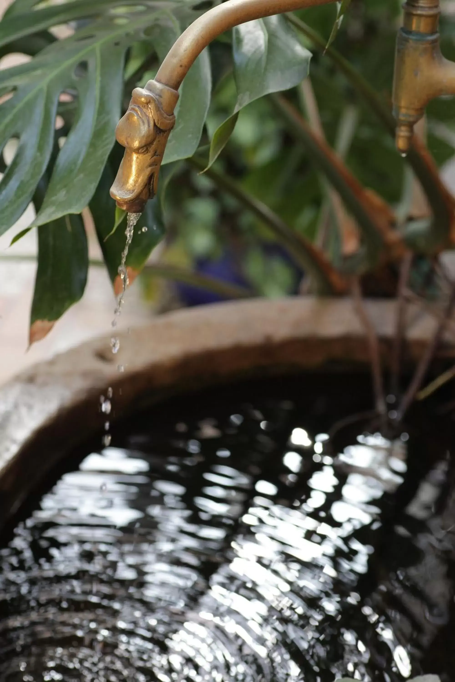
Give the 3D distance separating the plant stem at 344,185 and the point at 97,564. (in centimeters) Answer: 36.9 cm
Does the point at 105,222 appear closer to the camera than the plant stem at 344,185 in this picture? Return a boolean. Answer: true
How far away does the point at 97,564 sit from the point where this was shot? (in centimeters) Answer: 77.3 cm
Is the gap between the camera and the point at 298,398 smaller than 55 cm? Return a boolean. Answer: false
